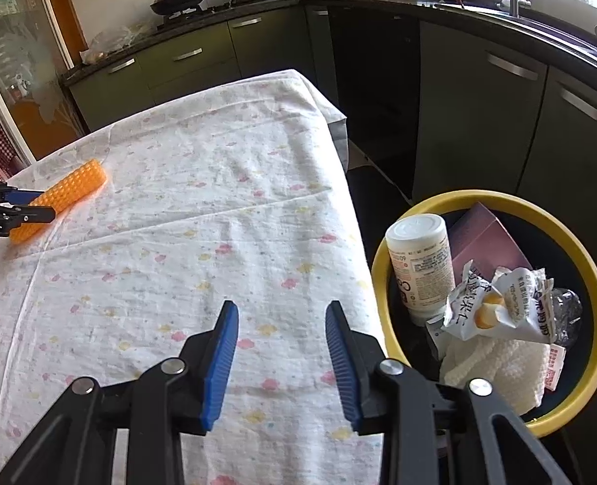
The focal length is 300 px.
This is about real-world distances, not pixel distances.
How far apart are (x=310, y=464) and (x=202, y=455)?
0.168 ft

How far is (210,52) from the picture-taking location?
120.1cm

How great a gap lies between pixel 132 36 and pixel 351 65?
1231mm

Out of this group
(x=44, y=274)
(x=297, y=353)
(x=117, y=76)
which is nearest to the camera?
(x=297, y=353)

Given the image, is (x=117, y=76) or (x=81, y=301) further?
(x=117, y=76)

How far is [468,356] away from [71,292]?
0.301 m

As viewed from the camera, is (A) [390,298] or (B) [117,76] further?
(B) [117,76]

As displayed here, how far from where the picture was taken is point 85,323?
0.170 m

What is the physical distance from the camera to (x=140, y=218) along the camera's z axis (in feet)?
0.769

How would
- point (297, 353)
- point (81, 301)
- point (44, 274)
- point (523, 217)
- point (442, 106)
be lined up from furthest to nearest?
point (442, 106)
point (523, 217)
point (44, 274)
point (81, 301)
point (297, 353)

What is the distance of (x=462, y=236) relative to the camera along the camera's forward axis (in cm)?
24.6

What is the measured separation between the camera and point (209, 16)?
1089 millimetres

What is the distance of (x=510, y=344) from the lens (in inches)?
6.55

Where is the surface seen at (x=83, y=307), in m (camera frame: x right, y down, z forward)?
(-0.158, 0.049, 0.180)

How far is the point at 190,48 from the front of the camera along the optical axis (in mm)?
1159

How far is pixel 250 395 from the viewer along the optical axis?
132mm

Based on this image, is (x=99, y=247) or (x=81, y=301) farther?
(x=99, y=247)

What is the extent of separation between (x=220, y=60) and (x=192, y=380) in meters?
1.529

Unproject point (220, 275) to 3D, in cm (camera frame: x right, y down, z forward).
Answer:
(-4.9, 2.1, 18.4)

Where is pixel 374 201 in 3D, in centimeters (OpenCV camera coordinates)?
(30.3, -15.9, 116.7)

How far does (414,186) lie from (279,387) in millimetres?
1008

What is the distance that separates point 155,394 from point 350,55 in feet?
4.121

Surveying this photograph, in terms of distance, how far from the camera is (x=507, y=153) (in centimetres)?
53.4
